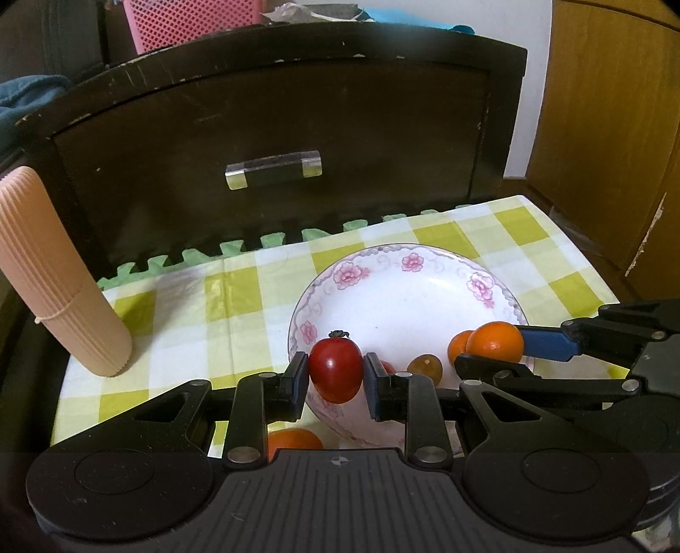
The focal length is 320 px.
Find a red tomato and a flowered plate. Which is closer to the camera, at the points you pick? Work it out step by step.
Red tomato: at (336, 363), depth ~ 14.7 cm
Flowered plate: at (402, 300), depth ~ 27.1 cm
Depths: 14.7 < 27.1
Closer: red tomato
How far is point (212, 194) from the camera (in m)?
0.295
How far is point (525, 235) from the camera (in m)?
0.327
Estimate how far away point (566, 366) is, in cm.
22.2
